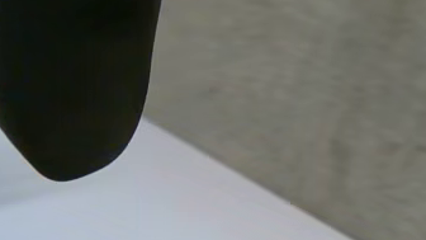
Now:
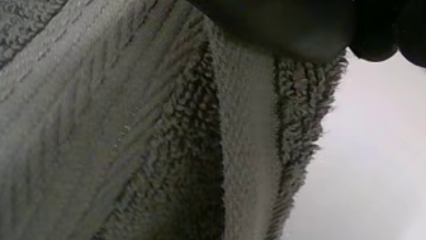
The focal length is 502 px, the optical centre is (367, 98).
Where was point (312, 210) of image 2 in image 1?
out of view
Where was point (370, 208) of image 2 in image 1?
out of view
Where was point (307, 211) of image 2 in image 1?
out of view
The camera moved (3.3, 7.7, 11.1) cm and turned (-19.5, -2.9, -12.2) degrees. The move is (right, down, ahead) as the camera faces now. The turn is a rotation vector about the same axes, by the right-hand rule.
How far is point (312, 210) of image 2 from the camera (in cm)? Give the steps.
In image 1: out of view, so can't triangulate
Depth by eye ≈ 39.1 cm
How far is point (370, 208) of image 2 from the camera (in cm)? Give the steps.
In image 1: out of view, so can't triangulate
Depth by eye ≈ 42.2 cm
